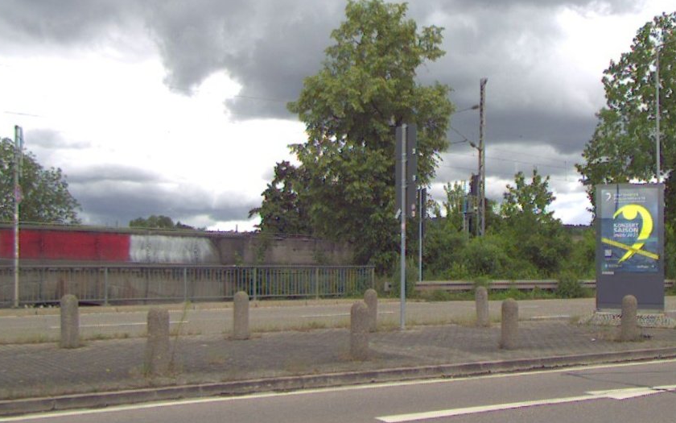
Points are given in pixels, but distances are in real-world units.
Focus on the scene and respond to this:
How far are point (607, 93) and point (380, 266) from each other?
1719 centimetres

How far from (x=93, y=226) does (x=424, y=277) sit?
11958mm

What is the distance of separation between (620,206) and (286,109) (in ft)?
50.7

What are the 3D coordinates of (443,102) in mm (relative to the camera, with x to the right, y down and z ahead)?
(3833, -3743, 28799)

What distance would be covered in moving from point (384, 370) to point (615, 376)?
2.96 meters

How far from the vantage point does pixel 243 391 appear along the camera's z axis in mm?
8474

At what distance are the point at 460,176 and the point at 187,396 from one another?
4451 centimetres

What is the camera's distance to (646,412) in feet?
24.9

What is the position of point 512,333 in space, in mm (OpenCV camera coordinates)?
(2951, 1994, 13272)

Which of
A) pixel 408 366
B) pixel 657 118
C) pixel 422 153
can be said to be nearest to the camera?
pixel 408 366

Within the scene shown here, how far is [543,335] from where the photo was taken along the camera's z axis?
13.1 meters

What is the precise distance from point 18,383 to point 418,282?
785 inches

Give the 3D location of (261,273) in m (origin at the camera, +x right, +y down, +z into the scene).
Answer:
(-2.96, 2.34, 30.95)

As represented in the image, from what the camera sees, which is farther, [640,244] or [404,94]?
[404,94]

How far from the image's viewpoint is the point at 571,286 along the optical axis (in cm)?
3093

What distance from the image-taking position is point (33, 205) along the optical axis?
5159 centimetres

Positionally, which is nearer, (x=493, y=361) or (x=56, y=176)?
(x=493, y=361)

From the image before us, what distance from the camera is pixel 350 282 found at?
2570 cm

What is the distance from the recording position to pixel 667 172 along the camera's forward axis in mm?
39225

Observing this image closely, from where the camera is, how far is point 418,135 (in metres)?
28.7

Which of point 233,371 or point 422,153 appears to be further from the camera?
point 422,153

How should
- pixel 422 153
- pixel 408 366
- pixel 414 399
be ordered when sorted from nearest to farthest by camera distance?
1. pixel 414 399
2. pixel 408 366
3. pixel 422 153

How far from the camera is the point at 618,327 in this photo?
1319 centimetres
